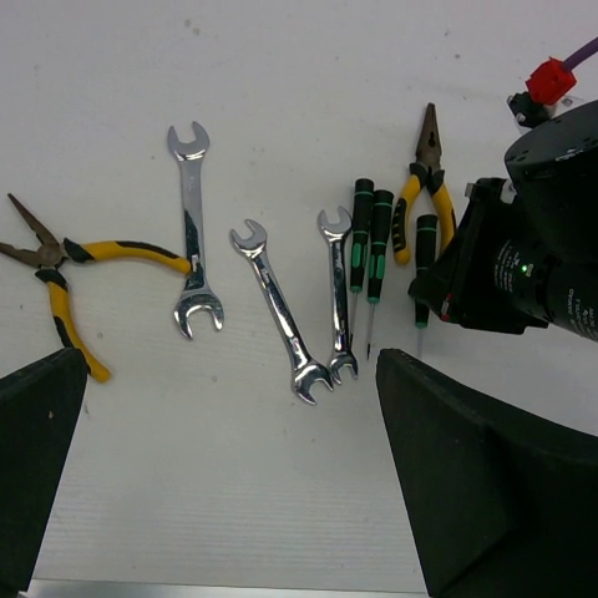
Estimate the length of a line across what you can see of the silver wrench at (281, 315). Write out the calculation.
Real size ~ 12.7 cm
Edge pixels: (247, 239), (312, 383)
Size in pixels = sqrt((312 - 247)**2 + (383 - 239)**2) = 158 px
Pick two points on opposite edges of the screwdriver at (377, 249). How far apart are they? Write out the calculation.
Real size ~ 14.3 cm
Edge pixels: (366, 356), (384, 189)
Size in pixels = sqrt((384 - 366)**2 + (356 - 189)**2) = 168 px
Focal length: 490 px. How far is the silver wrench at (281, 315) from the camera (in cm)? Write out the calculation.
Depth = focal length * real size / size in pixels = 490 * 12.7 / 158 = 39.4 cm
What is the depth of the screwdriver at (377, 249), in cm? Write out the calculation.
Depth = focal length * real size / size in pixels = 490 * 14.3 / 168 = 41.7 cm
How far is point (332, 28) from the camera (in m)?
0.458
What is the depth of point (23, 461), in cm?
11.0
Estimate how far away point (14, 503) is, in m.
0.106
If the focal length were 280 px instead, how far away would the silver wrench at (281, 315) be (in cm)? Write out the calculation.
Depth = focal length * real size / size in pixels = 280 * 12.7 / 158 = 22.5 cm
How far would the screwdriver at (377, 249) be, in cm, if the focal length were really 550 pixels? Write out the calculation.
Depth = focal length * real size / size in pixels = 550 * 14.3 / 168 = 46.8 cm
